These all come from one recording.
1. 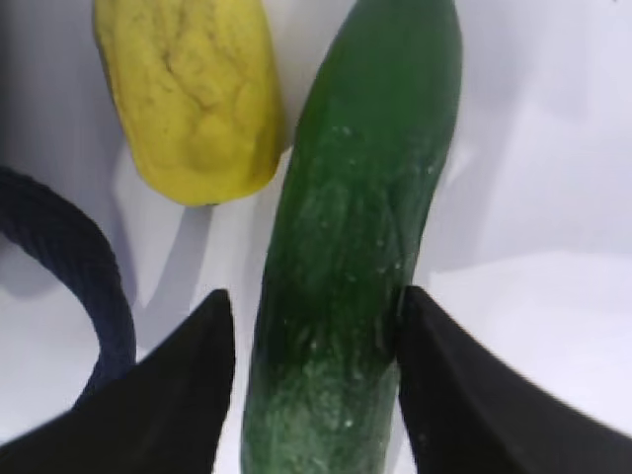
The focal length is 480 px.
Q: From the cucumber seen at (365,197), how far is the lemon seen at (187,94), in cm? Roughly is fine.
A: 5cm
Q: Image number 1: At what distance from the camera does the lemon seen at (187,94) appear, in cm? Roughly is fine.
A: 11cm
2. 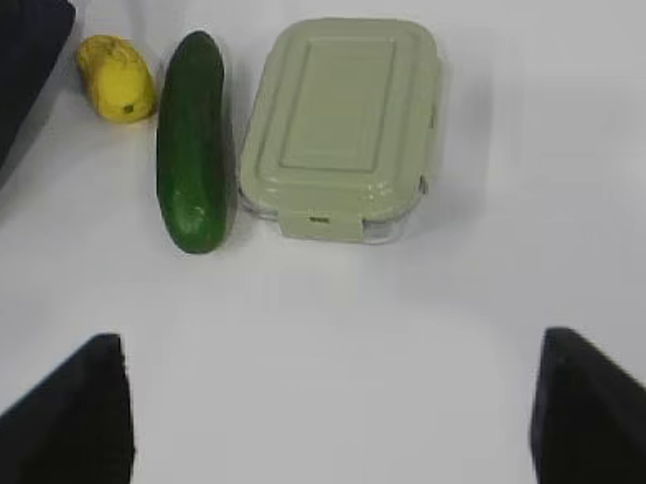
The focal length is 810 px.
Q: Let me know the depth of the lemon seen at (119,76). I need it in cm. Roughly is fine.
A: 51cm
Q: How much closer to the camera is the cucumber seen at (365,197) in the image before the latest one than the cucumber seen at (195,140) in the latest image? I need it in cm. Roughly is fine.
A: 37cm
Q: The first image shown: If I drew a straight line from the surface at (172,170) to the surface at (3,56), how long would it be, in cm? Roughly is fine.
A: 11cm
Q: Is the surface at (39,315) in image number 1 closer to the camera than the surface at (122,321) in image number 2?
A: yes
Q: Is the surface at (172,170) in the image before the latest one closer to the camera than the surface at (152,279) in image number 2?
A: yes
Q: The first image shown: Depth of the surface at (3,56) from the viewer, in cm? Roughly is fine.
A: 18cm
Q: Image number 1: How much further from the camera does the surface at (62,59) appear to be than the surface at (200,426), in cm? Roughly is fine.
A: 8cm
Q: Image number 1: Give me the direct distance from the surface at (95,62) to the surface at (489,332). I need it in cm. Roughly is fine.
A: 16cm
